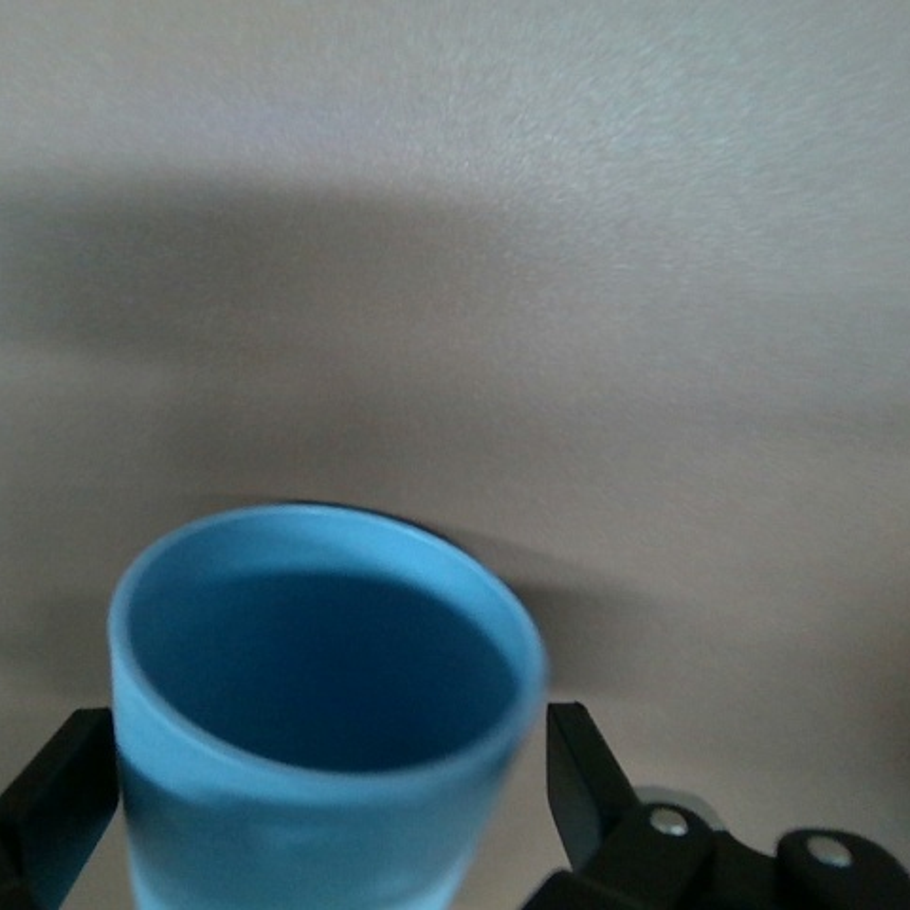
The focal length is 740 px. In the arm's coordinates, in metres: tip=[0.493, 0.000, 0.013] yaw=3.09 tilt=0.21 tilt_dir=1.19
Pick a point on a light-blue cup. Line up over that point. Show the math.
Light-blue cup: at (328, 711)
Spot straight below the gripper: (340, 688)
Offset right in the picture ~ -0.003 m
Offset up in the picture ~ -0.007 m
Picture right, in the arm's axes = (cos(yaw), sin(yaw)) = (cos(3.09), sin(3.09)) = (-0.999, 0.052)
Picture up, in the arm's axes = (-sin(yaw), cos(yaw)) = (-0.052, -0.999)
Move = offset right * picture right + offset up * picture up = -0.003 * (-0.999, 0.052) + (-0.007) * (-0.052, -0.999) = (0.003, 0.007) m
Target = tip + move = (0.493, 0.000) + (0.003, 0.007) = (0.496, 0.007) m
Distance to move = sqrt(0.003**2 + 0.007**2) = 0.008 m
Lined up to begin with (within 0.02 m)? 0.008 < 0.02, so yes
